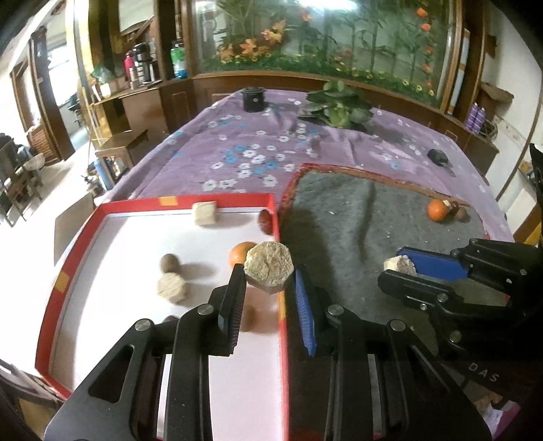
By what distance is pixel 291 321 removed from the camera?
0.553 feet

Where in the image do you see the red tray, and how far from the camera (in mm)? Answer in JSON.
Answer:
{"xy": [271, 217], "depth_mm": 228}

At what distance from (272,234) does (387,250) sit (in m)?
0.14

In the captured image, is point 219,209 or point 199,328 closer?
point 199,328

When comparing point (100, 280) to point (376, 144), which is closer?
point (100, 280)

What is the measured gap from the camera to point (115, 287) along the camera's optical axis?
17.4 centimetres

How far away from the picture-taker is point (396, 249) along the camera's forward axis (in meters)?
0.22

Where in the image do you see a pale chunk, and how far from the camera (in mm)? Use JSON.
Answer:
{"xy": [268, 263], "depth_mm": 113}

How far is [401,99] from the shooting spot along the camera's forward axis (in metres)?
0.99

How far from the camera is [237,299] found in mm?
88

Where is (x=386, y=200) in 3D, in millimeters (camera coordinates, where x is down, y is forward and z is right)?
(-31, 276, 175)

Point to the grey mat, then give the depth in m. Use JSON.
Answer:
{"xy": [356, 220], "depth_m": 0.244}

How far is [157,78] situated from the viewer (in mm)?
1174

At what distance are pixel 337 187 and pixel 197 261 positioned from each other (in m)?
0.21

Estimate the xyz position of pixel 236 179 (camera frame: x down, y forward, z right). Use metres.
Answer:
(-0.063, 0.309, -0.049)

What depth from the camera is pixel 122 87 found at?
47.35 inches

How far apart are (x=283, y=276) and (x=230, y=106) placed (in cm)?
56.0

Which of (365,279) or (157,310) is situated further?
(365,279)

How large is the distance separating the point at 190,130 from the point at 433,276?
1.622 feet

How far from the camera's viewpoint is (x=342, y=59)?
3.182 feet
